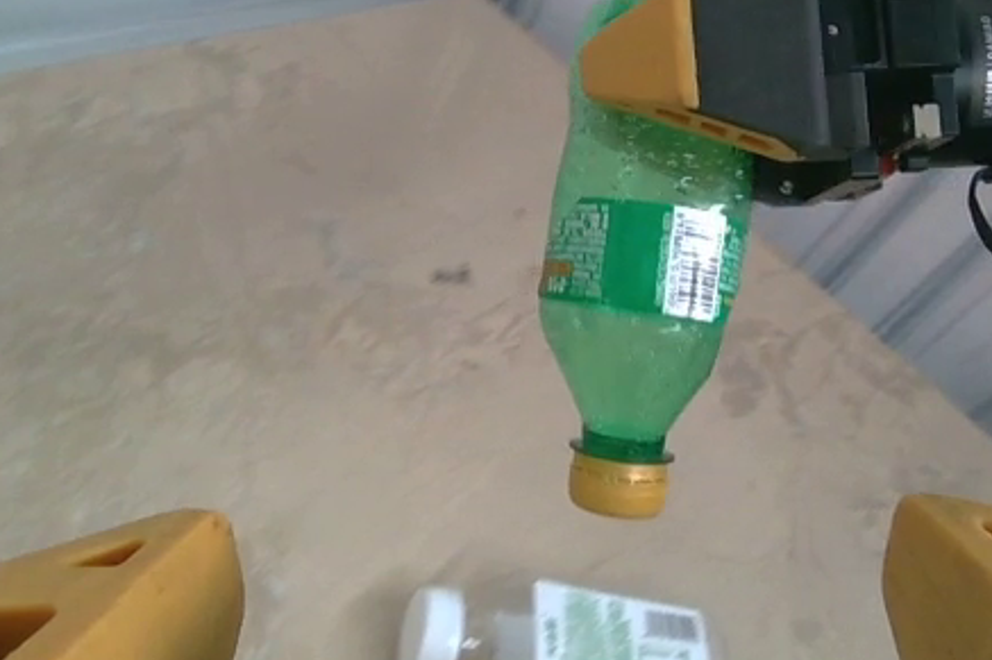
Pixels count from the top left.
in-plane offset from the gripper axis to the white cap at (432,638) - 5.2 cm left, then 25.8 cm down
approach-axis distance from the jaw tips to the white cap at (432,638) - 19.1 cm
